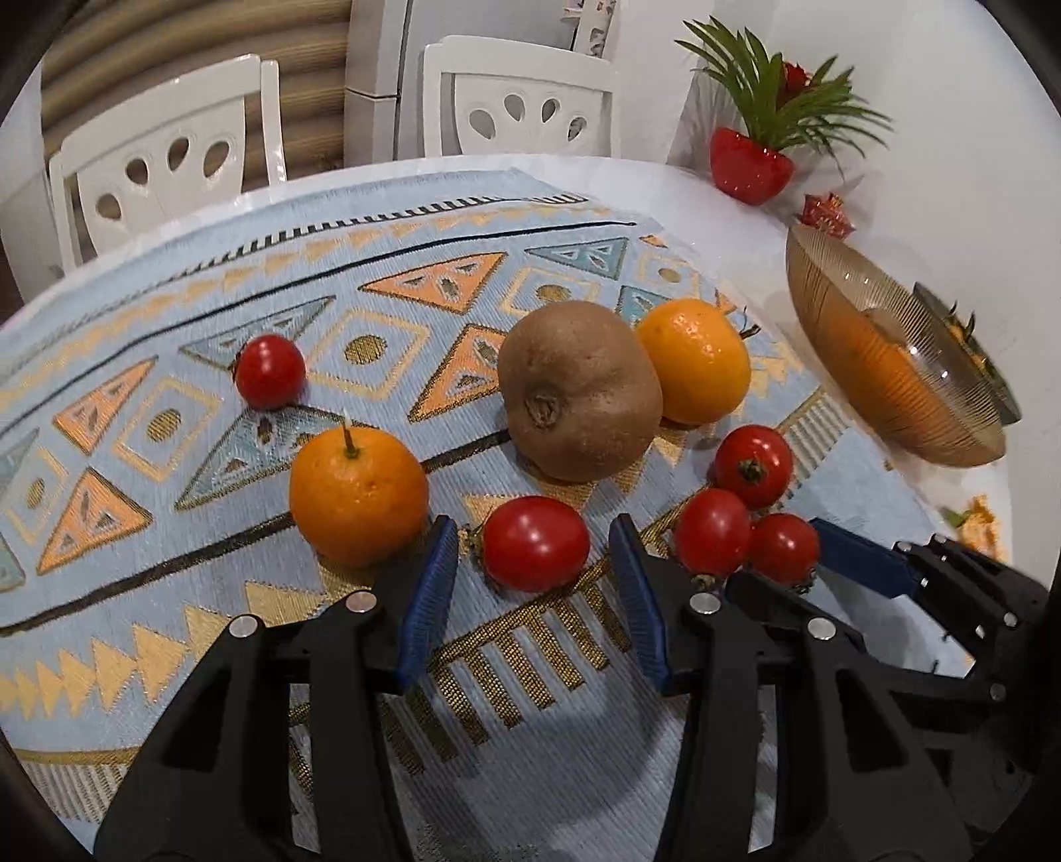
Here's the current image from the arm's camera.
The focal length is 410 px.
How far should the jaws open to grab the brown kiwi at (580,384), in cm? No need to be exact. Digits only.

5

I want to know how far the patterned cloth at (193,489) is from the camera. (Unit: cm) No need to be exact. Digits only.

11

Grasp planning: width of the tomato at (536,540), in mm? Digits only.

31

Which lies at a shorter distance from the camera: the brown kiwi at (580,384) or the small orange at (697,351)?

brown kiwi

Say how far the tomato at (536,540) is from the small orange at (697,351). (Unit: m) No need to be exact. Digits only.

0.09

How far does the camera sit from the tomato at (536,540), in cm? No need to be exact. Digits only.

11

